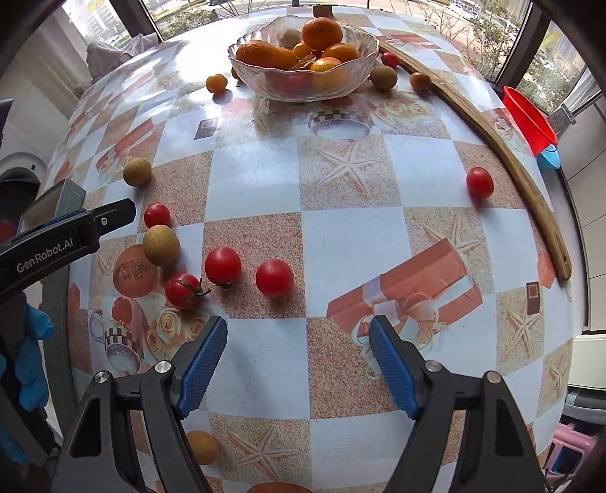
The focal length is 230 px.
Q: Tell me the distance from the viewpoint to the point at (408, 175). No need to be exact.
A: Estimated at 14cm.
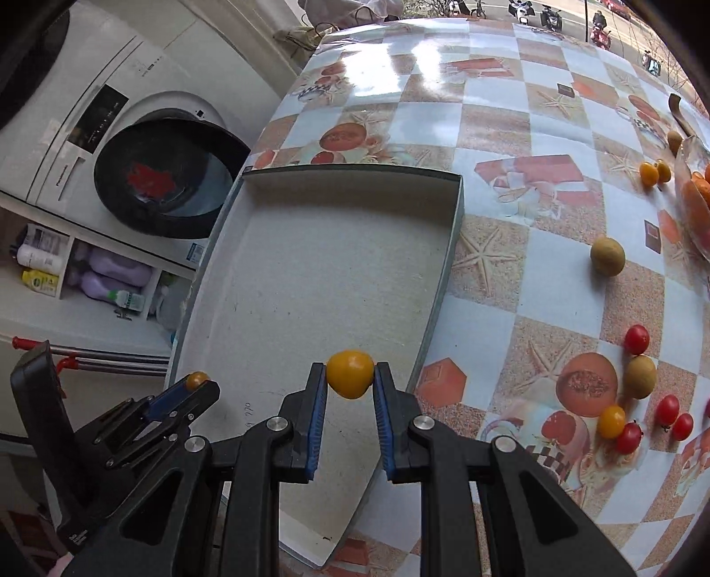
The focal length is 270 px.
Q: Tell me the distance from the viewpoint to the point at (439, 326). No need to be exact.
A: Estimated at 17cm.
